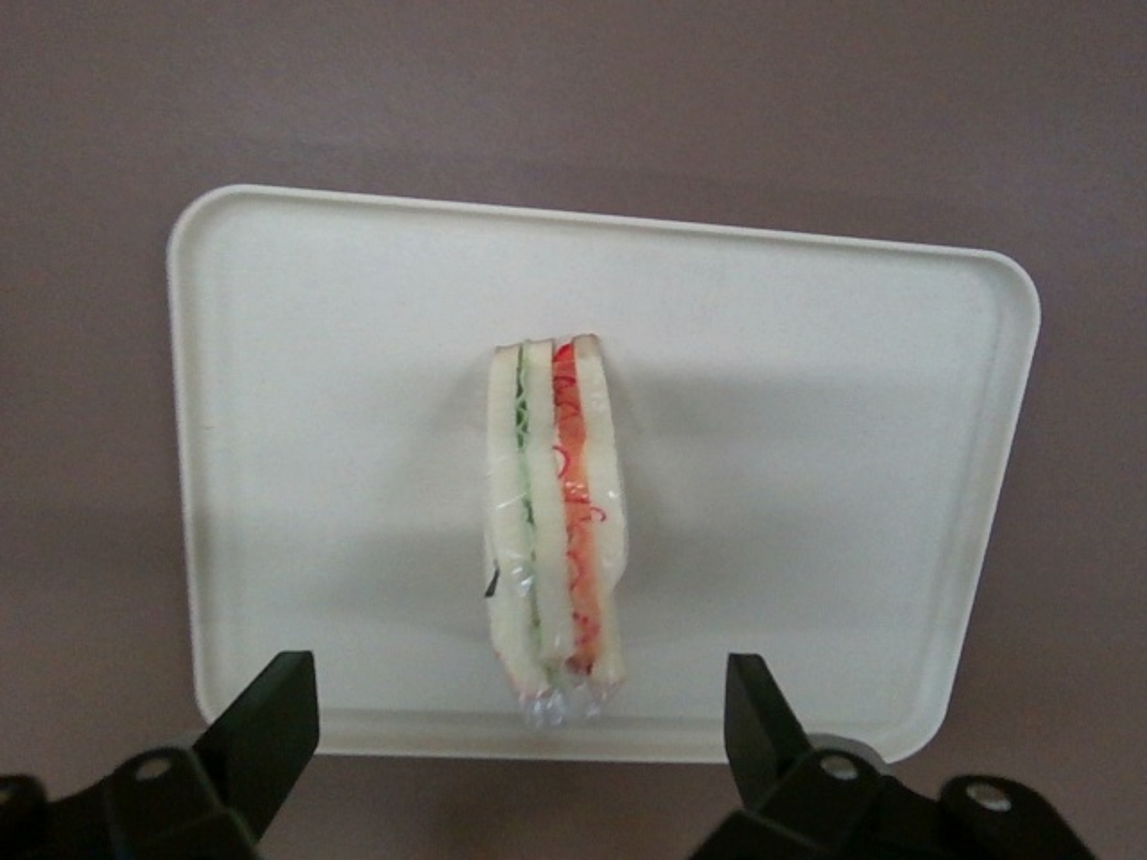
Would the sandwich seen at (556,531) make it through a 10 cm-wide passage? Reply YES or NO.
YES

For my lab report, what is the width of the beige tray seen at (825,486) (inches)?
10.6 in

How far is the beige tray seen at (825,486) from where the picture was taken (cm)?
33.4 cm

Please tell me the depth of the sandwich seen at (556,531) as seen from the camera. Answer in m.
0.254 m

